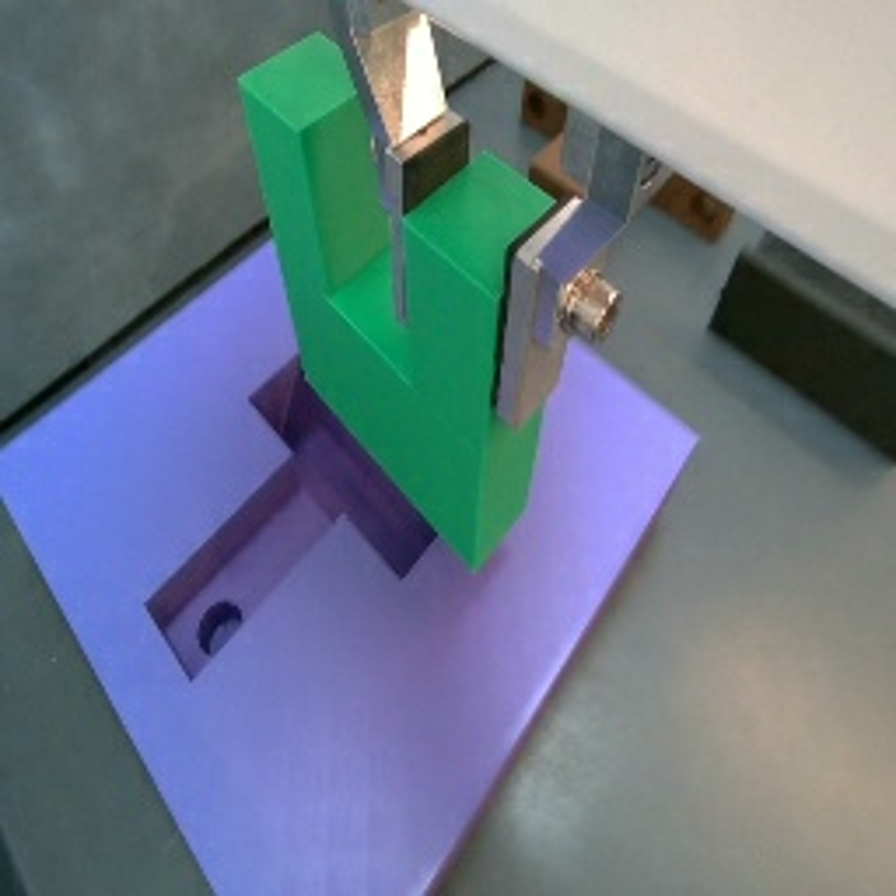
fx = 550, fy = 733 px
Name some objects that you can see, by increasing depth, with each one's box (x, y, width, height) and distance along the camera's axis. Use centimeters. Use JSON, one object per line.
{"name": "purple board", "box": [0, 245, 693, 651], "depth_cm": 19.6}
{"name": "black rectangular block", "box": [710, 238, 186, 220], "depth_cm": 30.8}
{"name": "brown block", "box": [528, 133, 207, 109], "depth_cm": 39.6}
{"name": "brown block", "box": [522, 80, 45, 56], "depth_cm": 45.9}

